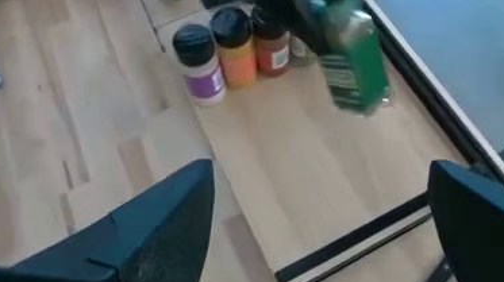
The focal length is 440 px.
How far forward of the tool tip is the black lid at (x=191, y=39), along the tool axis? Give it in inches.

14.8 inches

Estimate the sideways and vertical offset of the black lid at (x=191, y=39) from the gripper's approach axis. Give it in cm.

left by 11.2 centimetres, then down by 4.8 centimetres

